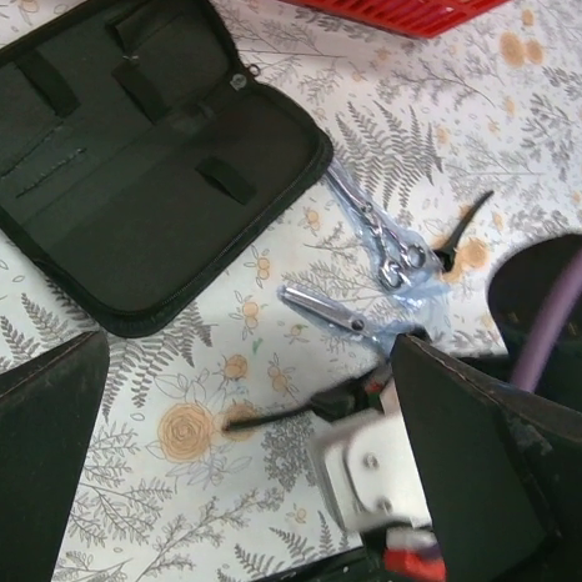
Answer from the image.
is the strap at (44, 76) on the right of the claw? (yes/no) no
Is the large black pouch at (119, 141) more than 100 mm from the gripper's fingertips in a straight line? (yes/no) yes
